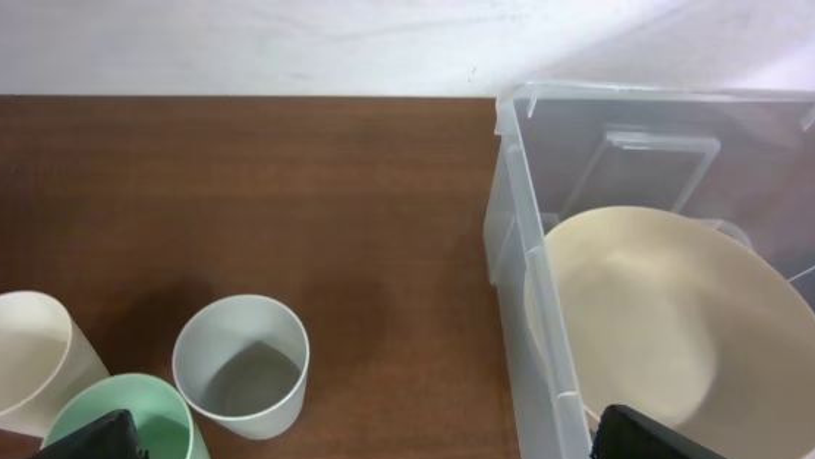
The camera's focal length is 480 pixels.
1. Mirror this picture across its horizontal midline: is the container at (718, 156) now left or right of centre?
right
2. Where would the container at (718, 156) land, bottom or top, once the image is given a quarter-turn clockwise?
bottom
